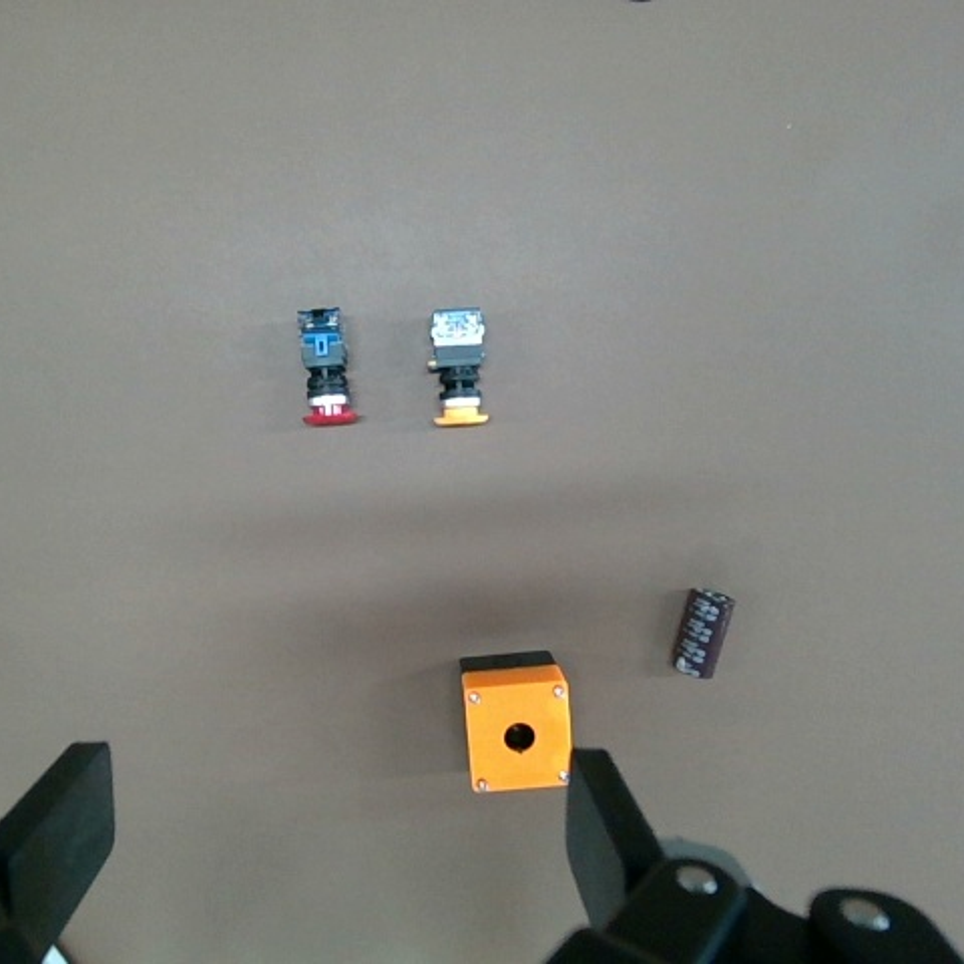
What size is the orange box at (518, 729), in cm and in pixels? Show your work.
Real size: about 9.5 cm
Edges: (512, 653), (523, 787)
Size in the image = sqrt((523 - 512)^2 + (787 - 653)^2) = 134 px
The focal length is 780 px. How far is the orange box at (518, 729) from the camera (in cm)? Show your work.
Depth = focal length * real size / size in the image = 780 * 9.5 / 134 = 55.3 cm
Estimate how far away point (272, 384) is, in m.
0.573
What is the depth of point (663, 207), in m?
0.552
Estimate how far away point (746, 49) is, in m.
0.536
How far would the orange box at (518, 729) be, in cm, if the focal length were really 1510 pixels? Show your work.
Depth = focal length * real size / size in the image = 1510 * 9.5 / 134 = 107.1 cm
